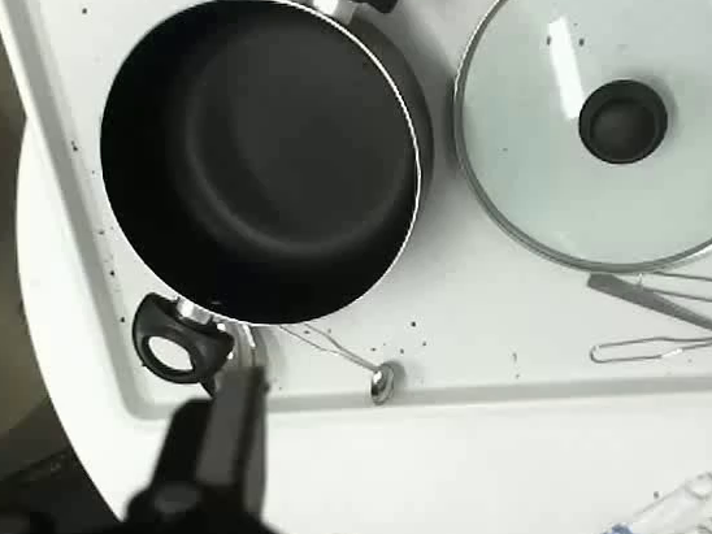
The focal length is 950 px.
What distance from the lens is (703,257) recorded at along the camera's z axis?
73.6 centimetres

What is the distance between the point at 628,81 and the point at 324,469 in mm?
456

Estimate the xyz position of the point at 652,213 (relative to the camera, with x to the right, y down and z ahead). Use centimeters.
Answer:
(22.6, -4.0, 73.1)

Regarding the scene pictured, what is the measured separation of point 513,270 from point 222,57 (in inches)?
11.50

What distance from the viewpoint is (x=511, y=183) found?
753mm

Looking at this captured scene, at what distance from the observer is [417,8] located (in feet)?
2.367

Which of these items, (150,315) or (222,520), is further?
(150,315)

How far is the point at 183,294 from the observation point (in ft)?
2.447

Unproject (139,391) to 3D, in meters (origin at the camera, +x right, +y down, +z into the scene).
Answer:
(-0.209, 0.121, 0.915)

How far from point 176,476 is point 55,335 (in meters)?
0.844

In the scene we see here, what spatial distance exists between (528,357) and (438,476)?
0.489 feet

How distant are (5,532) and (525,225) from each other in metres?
0.685

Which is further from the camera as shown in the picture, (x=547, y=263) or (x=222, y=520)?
(x=547, y=263)

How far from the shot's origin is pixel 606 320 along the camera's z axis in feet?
2.547

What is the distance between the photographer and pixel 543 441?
32.68 inches

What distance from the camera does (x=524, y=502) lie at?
0.859 meters

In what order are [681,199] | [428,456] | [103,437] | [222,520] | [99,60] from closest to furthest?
[222,520]
[681,199]
[99,60]
[428,456]
[103,437]

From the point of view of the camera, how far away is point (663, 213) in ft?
2.391

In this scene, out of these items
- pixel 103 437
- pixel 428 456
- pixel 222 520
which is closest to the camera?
pixel 222 520

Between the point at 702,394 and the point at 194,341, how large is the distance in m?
0.412

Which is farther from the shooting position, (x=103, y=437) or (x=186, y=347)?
(x=103, y=437)

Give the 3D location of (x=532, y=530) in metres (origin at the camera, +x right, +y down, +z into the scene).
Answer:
(0.161, 0.243, 0.869)

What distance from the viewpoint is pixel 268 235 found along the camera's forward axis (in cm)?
82.7
